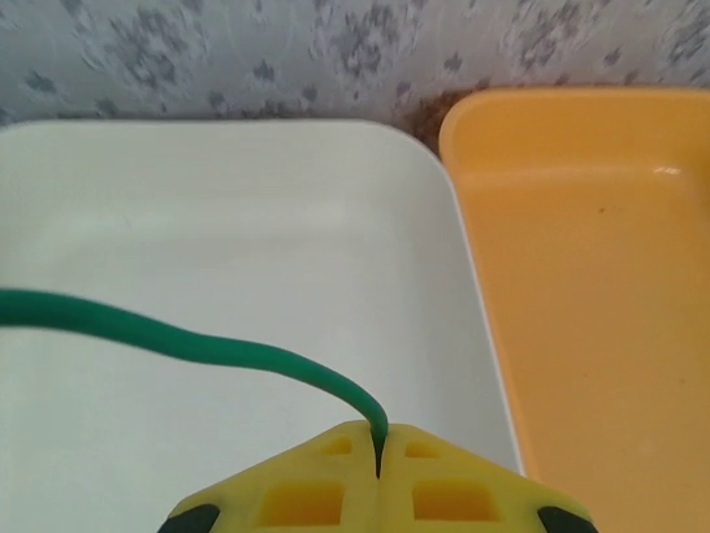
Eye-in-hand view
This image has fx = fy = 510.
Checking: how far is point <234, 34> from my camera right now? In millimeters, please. About 265mm from the camera.
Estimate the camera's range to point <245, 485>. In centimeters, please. It's roughly 7.0cm from the lens.
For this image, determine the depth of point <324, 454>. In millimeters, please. 79mm, roughly.
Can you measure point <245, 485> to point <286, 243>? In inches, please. It comes to 10.3in.
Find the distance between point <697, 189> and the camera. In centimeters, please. Roughly 37.2cm from the viewpoint.
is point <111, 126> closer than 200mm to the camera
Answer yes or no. No
